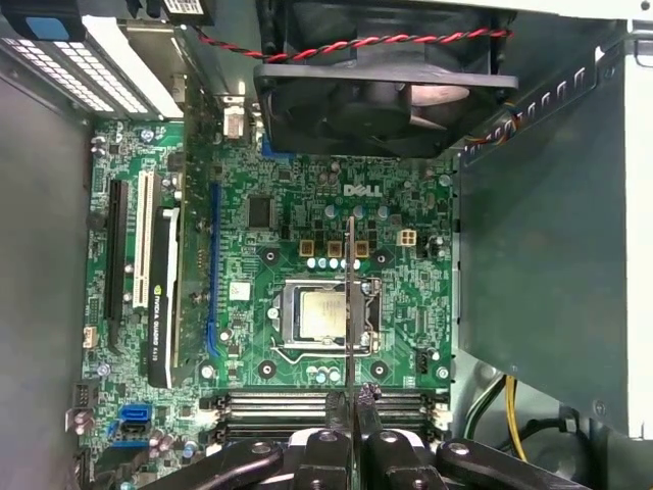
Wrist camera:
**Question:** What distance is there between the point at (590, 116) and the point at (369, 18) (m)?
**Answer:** ~0.10 meters

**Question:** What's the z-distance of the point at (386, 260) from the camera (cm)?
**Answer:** ~28 centimeters

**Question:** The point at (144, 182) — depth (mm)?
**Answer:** ~255 millimeters

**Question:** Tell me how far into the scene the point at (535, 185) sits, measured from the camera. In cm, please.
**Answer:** ~20 centimeters

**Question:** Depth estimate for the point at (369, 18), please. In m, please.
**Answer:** ~0.13 meters

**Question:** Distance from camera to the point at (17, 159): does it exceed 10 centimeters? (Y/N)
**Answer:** Y

